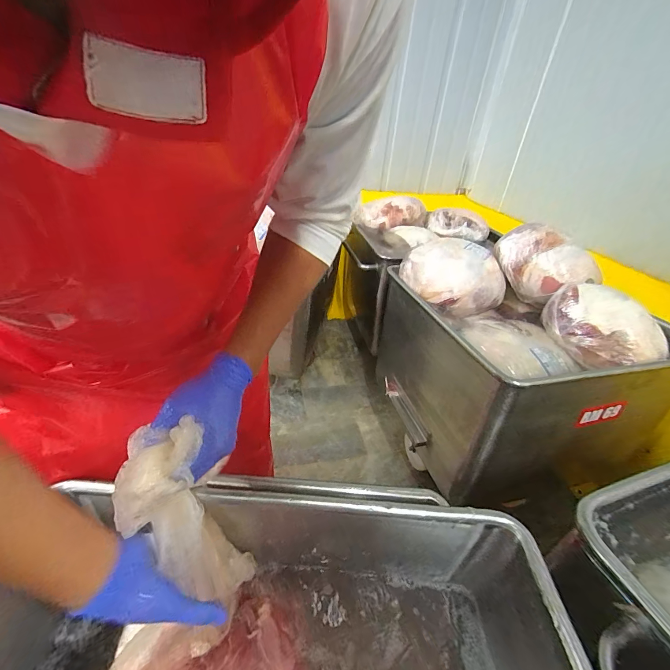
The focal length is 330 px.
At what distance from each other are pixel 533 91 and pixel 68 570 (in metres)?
2.30

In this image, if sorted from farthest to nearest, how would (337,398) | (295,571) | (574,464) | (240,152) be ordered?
(337,398), (574,464), (295,571), (240,152)

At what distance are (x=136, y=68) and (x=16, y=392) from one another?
455mm

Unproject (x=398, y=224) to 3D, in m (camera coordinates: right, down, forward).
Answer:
(0.301, -0.521, 1.579)

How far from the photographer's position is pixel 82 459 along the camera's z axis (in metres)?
0.44

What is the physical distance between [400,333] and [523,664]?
2.833 feet

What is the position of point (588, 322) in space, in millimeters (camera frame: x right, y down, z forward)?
(649, -31, 857)

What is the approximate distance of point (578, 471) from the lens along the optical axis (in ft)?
3.82

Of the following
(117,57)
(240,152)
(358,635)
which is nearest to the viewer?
(117,57)

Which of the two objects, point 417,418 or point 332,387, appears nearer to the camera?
point 417,418

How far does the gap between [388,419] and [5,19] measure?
1.44 metres

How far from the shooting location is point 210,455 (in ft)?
1.19

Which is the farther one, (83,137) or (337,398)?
(337,398)

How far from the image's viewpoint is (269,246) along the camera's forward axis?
42.5 cm

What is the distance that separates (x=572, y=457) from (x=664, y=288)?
2.070ft

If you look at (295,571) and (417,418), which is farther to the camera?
(417,418)

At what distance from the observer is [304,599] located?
1.699 ft

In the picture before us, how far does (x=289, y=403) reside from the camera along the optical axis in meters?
1.48

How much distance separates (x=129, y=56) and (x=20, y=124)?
0.05m

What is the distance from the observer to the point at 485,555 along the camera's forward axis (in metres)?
0.49

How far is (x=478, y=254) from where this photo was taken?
3.362 ft

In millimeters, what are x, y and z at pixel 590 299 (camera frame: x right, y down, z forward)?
(650, -91, 850)

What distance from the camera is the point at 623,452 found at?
40.09 inches
